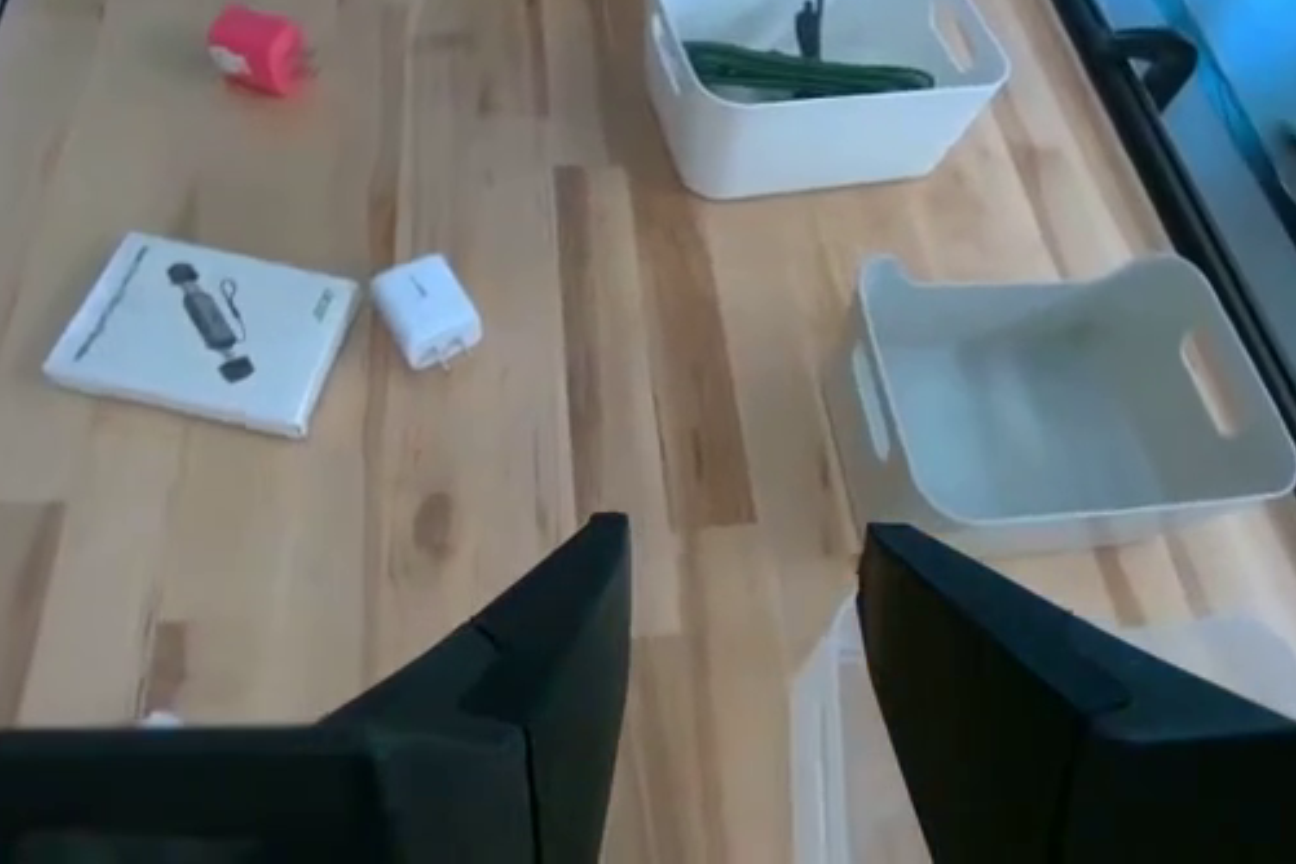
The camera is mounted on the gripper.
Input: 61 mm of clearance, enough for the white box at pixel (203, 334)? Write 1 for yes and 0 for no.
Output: 0
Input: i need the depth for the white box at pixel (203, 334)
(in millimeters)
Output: 391 mm.
